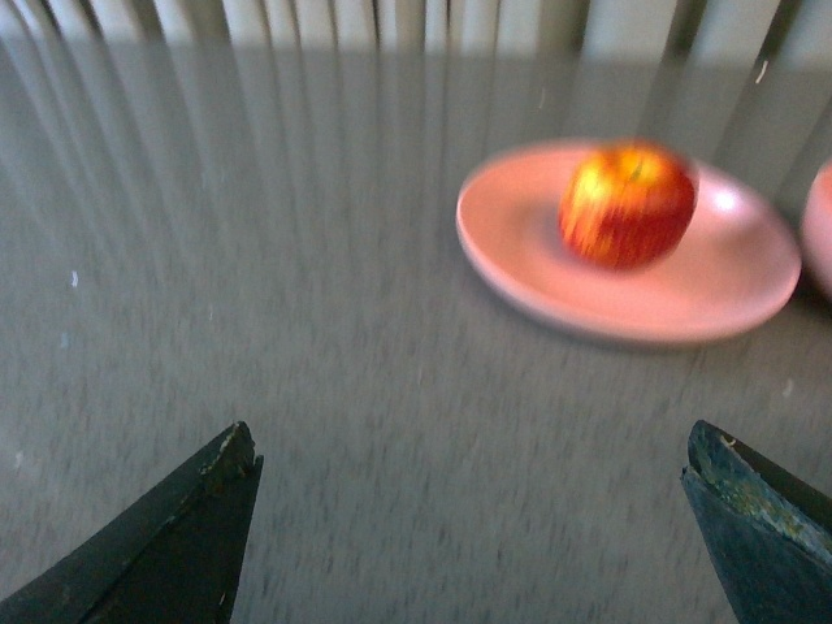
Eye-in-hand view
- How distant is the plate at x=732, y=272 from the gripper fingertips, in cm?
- ~27.8 cm.
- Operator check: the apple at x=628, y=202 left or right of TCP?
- Right.
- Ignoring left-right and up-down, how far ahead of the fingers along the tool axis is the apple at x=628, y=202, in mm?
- ~183 mm.
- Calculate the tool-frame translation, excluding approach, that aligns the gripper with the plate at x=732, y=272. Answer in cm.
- Right by 18.1 cm, then down by 6.0 cm.
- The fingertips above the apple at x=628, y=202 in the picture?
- No.
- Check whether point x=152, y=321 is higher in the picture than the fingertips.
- Yes.
